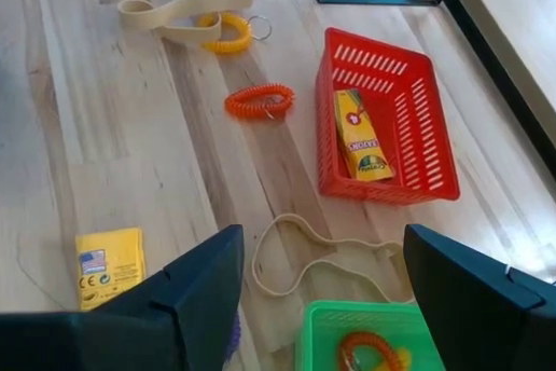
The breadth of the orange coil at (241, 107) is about 0.031 m.
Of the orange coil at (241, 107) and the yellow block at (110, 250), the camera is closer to the yellow block.
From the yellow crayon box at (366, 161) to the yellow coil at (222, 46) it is 0.171 m.
